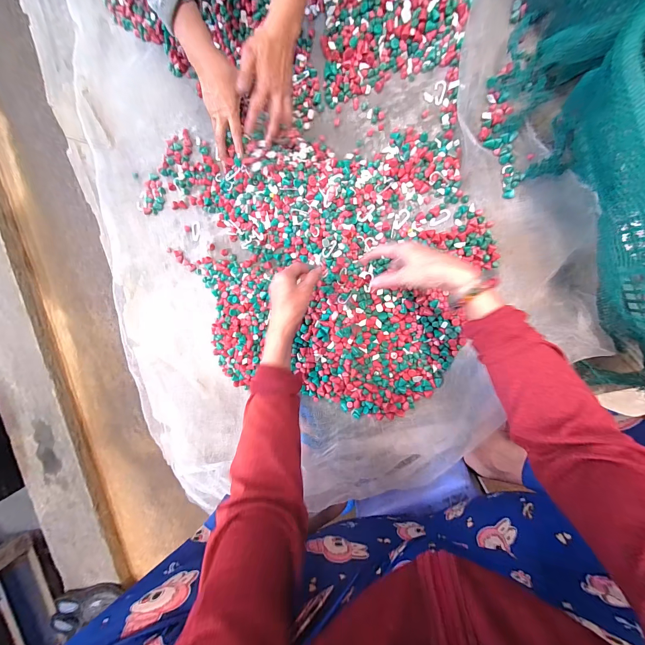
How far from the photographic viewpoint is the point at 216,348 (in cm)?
58.3

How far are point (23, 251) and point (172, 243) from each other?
20.82 inches

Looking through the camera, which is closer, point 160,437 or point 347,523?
point 347,523

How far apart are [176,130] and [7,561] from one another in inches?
49.64

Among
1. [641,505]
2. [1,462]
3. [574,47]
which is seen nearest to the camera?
[641,505]

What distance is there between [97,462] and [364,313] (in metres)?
0.853

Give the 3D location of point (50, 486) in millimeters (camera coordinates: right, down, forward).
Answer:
(-741, 446, 783)

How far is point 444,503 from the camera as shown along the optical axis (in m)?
0.483

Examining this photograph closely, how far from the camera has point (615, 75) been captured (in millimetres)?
315

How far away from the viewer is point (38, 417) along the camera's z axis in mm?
752

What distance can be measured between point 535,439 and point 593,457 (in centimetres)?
4.5

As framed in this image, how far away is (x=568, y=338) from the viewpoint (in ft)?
1.387

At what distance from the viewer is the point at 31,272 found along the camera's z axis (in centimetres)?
77.9

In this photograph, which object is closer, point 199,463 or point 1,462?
point 199,463

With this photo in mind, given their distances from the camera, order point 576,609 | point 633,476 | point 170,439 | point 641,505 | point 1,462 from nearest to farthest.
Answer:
1. point 641,505
2. point 633,476
3. point 576,609
4. point 170,439
5. point 1,462

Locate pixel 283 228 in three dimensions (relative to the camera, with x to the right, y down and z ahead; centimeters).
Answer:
(-7.4, -17.6, 54.0)

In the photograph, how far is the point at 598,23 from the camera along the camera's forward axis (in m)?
0.389

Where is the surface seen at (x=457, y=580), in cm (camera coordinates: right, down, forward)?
(10.8, 20.7, 23.0)

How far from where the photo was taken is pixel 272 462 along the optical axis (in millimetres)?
329

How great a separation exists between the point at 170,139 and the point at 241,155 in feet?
0.534

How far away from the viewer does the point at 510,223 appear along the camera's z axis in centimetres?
48.4

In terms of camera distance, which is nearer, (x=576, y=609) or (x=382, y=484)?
(x=576, y=609)

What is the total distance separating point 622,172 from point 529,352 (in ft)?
0.837
